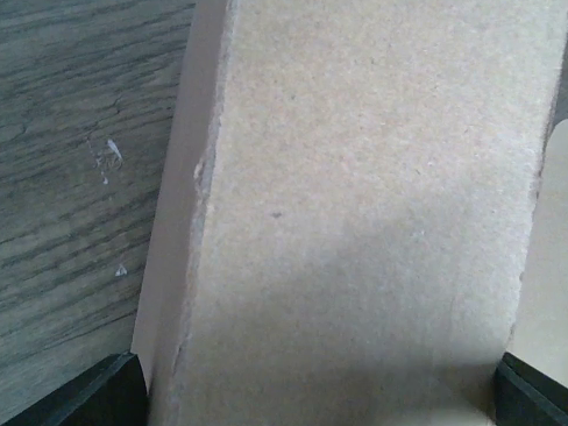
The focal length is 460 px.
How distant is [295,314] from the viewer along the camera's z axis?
2.94 inches

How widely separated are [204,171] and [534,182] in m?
0.06

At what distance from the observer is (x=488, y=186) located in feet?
0.26

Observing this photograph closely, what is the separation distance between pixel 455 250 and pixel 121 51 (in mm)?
226

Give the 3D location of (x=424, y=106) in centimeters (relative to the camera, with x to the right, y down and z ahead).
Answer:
(2.4, -1.8, 7.5)

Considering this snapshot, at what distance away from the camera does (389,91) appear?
0.07 metres

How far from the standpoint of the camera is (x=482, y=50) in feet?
0.25

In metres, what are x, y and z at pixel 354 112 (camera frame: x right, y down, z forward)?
(0.011, -0.016, 0.073)

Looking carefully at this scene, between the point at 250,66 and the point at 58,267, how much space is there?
197 mm

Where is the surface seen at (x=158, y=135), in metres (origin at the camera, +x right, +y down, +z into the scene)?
(-0.068, -0.042, 0.251)

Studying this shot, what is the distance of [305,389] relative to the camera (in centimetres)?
7.6

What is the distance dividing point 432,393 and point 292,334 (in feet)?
0.10

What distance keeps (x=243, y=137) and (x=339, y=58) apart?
0.02 metres

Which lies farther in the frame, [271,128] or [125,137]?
[125,137]

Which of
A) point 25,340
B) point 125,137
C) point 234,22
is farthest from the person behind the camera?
point 125,137

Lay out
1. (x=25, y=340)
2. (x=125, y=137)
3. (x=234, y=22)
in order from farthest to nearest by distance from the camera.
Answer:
1. (x=125, y=137)
2. (x=25, y=340)
3. (x=234, y=22)

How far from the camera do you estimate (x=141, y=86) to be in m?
0.25

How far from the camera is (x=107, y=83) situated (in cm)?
24.4

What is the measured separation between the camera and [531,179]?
8.0cm

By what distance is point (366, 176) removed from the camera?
7.5cm

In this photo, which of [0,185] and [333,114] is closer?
[333,114]

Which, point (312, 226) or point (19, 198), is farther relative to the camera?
point (19, 198)

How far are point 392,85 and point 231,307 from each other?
0.146 feet
